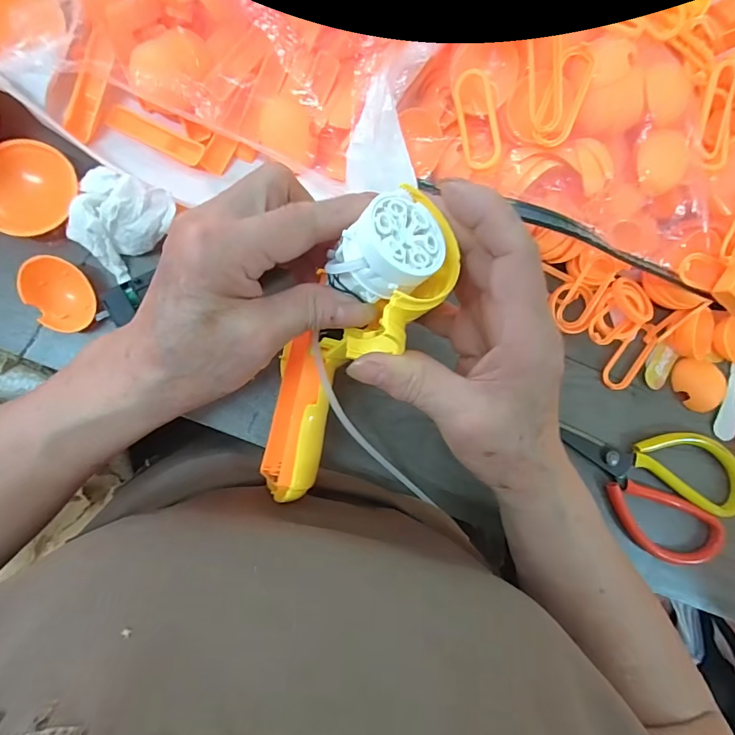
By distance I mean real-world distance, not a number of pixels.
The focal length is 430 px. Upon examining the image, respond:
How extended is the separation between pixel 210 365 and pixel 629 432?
292mm

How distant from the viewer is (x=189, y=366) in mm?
160

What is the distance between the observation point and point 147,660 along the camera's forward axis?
0.412ft

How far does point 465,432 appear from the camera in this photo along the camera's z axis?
0.174 m

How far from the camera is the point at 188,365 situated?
6.30 inches

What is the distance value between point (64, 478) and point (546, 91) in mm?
307

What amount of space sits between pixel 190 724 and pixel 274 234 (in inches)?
6.11

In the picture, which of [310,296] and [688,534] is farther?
[688,534]

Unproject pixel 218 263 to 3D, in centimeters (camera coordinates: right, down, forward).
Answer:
(-5.3, -3.7, 15.2)

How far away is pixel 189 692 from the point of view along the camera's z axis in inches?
4.86

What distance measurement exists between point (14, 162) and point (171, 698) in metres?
0.282

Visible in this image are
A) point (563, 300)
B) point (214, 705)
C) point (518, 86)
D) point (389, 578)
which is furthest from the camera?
point (563, 300)

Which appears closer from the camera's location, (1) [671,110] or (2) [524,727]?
(2) [524,727]

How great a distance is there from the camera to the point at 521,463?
0.178 meters

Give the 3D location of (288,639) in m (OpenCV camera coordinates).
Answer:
(-0.026, 0.091, 0.143)

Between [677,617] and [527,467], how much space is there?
1.533 feet

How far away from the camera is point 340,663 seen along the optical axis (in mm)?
141

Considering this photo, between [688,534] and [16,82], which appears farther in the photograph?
[688,534]

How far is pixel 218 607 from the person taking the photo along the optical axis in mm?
144

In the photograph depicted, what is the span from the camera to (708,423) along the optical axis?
0.316 meters

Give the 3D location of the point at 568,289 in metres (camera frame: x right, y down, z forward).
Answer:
(0.139, -0.054, 0.296)

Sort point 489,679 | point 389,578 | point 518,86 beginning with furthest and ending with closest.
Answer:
point 518,86
point 389,578
point 489,679

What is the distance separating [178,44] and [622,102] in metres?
0.252
